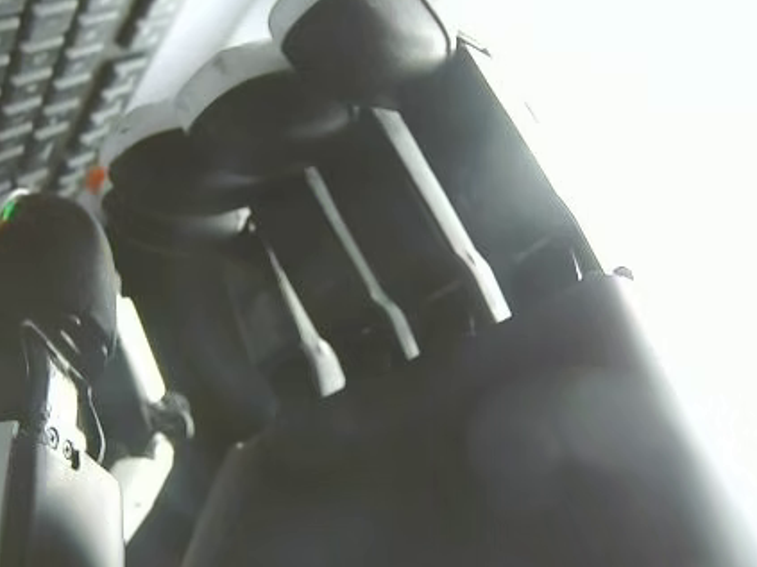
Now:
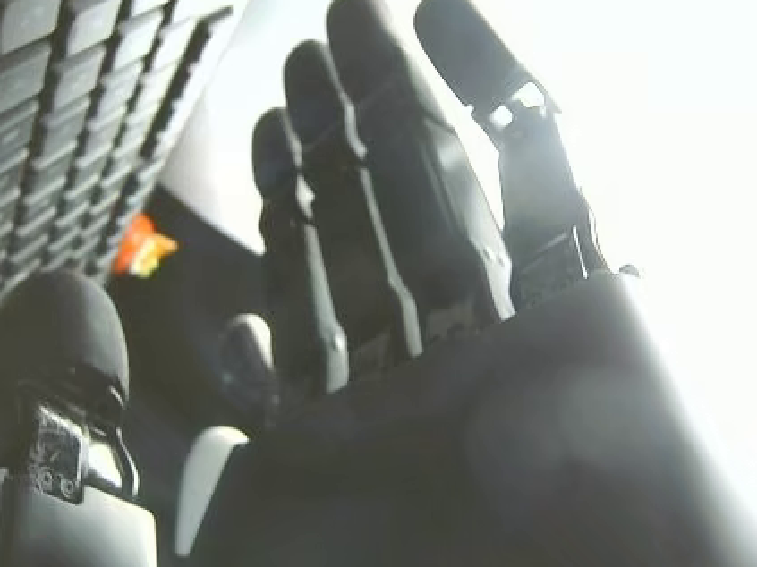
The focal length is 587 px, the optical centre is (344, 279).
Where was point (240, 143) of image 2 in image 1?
hidden
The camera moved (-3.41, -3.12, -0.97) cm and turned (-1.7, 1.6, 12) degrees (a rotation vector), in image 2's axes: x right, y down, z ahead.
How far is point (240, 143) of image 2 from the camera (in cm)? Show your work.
In image 1: hidden, so can't triangulate
Depth by eye ~ 52.1 cm
